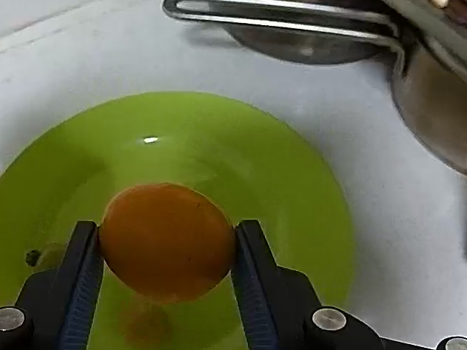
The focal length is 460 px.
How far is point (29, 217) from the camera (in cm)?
27.0
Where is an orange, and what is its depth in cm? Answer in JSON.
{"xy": [166, 240], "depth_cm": 10.5}
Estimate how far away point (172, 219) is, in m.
0.107
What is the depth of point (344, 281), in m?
0.209
